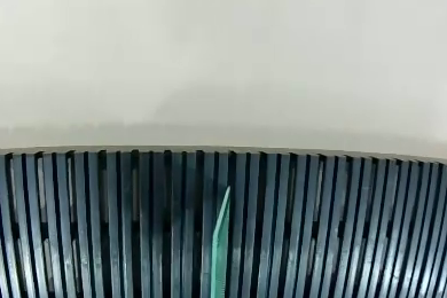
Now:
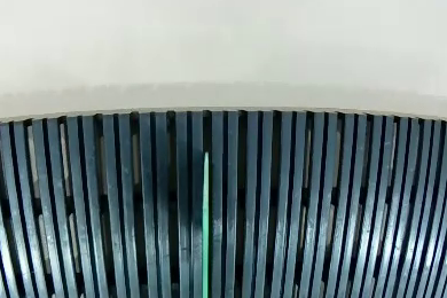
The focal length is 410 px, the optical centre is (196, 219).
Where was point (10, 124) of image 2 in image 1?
[53, 154]
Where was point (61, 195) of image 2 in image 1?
[97, 221]
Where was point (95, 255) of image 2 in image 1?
[124, 276]
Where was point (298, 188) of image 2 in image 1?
[309, 222]
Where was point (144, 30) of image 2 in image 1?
[177, 74]
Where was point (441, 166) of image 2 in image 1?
[437, 204]
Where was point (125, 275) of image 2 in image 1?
[151, 296]
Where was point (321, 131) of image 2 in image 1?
[331, 172]
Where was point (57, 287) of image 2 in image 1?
out of view
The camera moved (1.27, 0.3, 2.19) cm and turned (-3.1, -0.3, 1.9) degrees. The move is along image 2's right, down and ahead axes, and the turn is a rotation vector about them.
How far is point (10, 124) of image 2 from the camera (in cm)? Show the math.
Match in image 1: (53, 154)
Lens distortion: too large to triangulate
Depth ≈ 16.9 cm
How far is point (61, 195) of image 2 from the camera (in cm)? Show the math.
Match in image 1: (97, 221)
Lens distortion: too large to triangulate
Depth ≈ 18.0 cm
